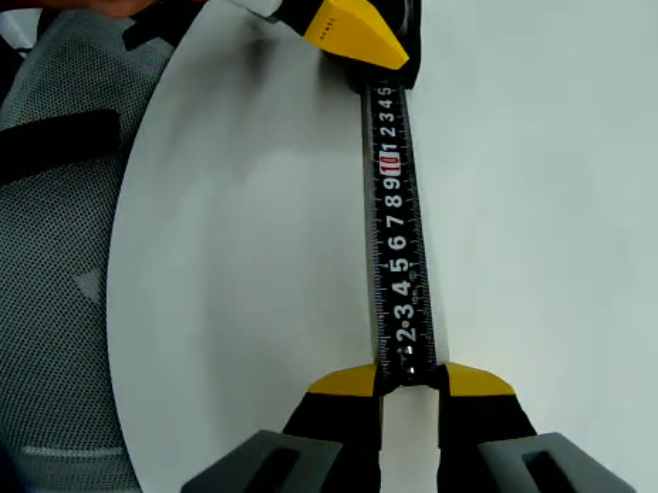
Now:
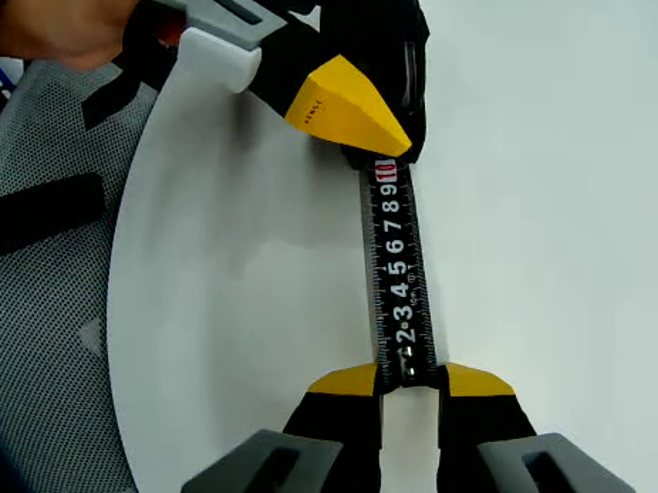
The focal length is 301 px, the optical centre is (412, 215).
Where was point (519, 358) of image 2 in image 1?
[507, 267]
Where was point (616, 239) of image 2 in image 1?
[600, 169]
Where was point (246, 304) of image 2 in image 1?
[247, 213]
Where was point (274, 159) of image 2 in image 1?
[285, 91]
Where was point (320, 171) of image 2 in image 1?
[326, 98]
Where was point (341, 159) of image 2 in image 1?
[344, 87]
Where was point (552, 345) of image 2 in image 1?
[540, 258]
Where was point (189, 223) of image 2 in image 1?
[200, 149]
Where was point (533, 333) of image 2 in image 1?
[521, 243]
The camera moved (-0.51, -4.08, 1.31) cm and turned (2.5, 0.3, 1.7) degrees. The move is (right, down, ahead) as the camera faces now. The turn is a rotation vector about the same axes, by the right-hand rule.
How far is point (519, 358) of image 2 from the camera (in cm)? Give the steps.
Match in image 1: (507, 267)
Lens distortion: too large to triangulate
Depth ~ 13.3 cm
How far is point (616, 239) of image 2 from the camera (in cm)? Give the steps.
Match in image 1: (600, 169)
Lens distortion: too large to triangulate
Depth ~ 15.4 cm
